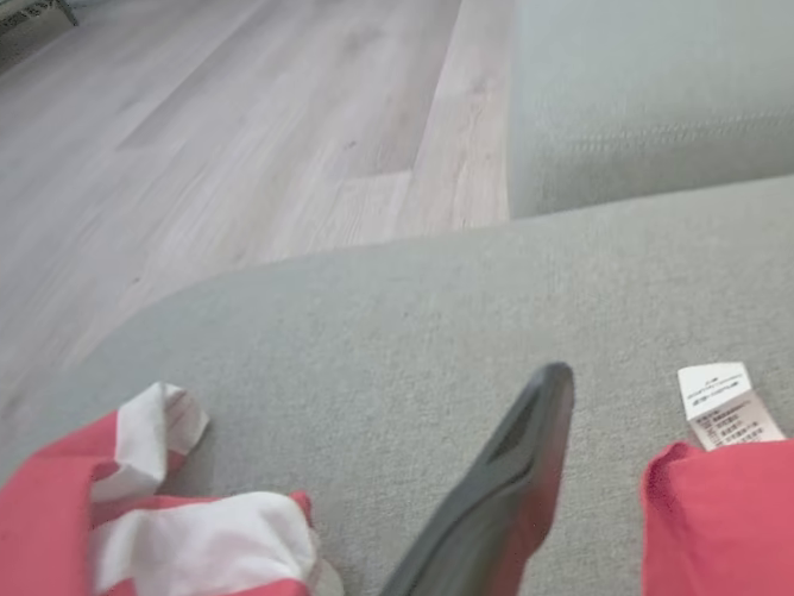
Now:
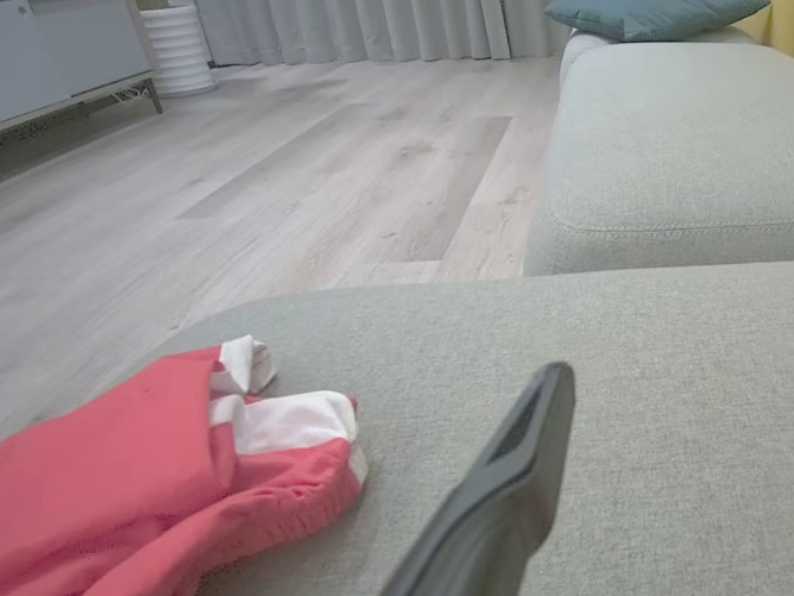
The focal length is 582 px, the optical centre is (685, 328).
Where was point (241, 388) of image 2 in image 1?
[153, 478]
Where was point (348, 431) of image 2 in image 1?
[300, 559]
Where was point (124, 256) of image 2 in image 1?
[66, 202]
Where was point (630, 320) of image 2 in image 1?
[663, 292]
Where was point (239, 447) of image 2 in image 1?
out of view
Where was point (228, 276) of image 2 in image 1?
[183, 213]
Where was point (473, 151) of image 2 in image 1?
[429, 32]
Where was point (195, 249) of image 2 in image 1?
[141, 185]
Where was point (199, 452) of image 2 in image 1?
out of view
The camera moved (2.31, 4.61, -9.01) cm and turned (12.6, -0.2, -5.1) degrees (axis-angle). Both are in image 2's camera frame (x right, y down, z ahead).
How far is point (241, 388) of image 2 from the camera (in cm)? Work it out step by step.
Match in image 1: (153, 478)
Lens distortion: too large to triangulate
Depth by eye ≈ 26.5 cm
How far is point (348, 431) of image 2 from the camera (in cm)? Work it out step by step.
Match in image 1: (300, 559)
Lens distortion: too large to triangulate
Depth by eye ≈ 23.6 cm
